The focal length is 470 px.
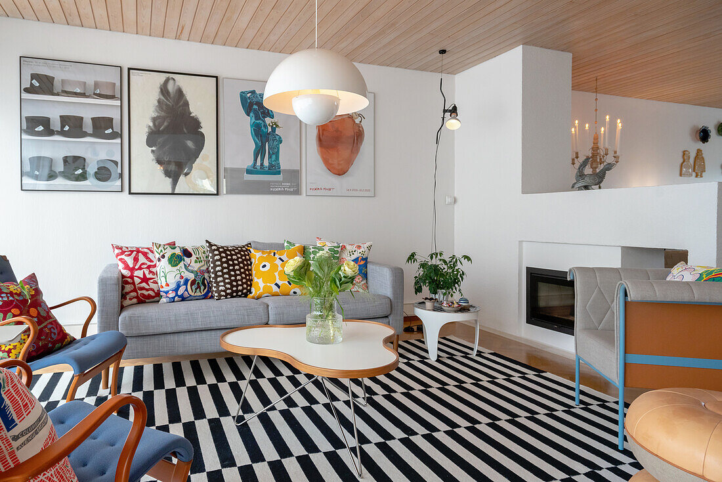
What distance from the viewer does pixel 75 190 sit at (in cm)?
398

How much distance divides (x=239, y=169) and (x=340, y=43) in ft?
4.98

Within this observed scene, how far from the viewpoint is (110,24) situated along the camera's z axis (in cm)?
393

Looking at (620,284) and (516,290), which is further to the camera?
(516,290)

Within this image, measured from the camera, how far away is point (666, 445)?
1.50 m

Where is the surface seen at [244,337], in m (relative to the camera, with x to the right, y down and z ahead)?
(-0.66, 0.55, 2.68)

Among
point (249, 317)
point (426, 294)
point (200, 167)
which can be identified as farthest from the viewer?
point (426, 294)

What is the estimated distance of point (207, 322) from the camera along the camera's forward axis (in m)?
3.39

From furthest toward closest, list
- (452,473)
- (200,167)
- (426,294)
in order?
(426,294), (200,167), (452,473)

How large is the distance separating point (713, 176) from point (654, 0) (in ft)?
14.4

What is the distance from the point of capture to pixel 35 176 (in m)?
3.87

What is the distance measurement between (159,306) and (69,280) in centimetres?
119

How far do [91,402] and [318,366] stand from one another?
159 cm

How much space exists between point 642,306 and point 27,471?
8.01ft

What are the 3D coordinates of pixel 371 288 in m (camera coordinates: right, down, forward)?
(0.10, 0.42, 4.19)

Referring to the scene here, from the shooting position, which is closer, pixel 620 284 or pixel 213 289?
pixel 620 284

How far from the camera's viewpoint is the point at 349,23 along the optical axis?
3930mm

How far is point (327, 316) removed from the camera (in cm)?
251

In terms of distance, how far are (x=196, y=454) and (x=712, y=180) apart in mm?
7608

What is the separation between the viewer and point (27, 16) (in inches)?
148

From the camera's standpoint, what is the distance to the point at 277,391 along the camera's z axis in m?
3.06

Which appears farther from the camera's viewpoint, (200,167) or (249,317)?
(200,167)

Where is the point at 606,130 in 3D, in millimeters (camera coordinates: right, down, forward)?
(2843, -1279, 5445)
